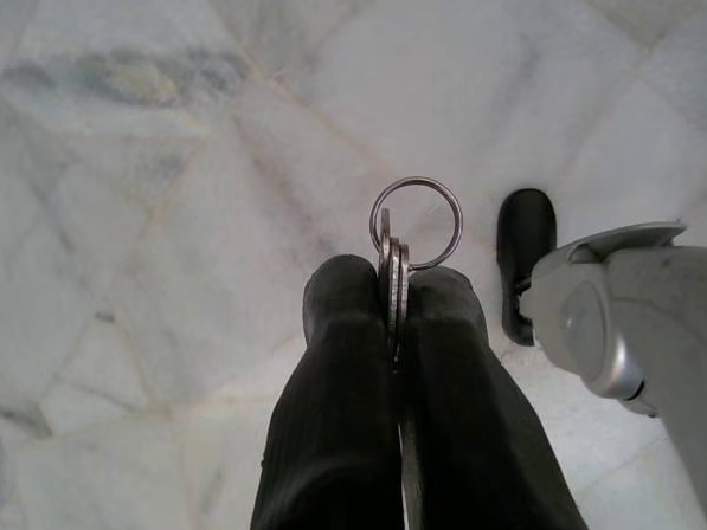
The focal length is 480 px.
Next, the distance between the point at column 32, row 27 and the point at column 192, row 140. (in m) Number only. 0.302
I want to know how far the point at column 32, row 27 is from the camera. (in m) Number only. 0.703
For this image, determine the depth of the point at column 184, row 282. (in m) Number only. 0.705
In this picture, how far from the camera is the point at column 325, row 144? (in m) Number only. 0.636
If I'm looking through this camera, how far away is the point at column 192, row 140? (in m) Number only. 0.676
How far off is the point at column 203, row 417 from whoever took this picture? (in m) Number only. 0.726
